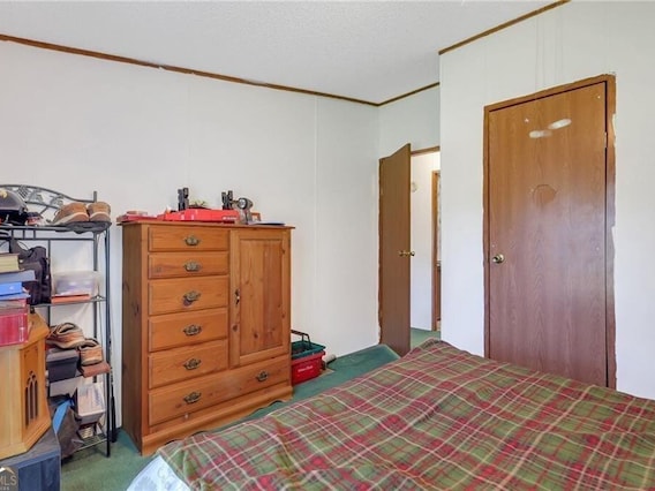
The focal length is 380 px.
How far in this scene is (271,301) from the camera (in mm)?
2612

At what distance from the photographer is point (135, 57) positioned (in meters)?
2.39

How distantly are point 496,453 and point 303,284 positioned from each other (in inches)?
96.6

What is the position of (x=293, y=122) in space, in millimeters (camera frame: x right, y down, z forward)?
(-297, -1059, 3231)

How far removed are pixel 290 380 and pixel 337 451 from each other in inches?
74.3

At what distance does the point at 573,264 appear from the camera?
2117 millimetres

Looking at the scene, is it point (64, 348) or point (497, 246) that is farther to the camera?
point (497, 246)

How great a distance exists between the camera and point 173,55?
2430 mm

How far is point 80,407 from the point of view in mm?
2043

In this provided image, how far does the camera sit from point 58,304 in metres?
1.94

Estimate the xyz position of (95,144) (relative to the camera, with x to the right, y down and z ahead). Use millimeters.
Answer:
(-1446, -627, 2283)

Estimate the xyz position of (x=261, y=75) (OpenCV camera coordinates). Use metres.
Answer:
(-0.51, -1.30, 2.86)

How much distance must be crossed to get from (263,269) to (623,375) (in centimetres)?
210

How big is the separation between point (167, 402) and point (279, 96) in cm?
244

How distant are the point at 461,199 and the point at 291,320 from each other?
5.16 feet

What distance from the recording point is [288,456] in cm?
90

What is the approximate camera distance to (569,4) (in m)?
2.08

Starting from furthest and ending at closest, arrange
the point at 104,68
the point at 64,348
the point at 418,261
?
the point at 418,261
the point at 104,68
the point at 64,348

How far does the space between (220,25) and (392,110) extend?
78.1 inches

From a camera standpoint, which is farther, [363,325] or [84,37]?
[363,325]

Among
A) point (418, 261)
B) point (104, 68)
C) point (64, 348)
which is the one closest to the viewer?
point (64, 348)

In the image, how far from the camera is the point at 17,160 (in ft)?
6.77

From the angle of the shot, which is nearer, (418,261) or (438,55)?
(438,55)
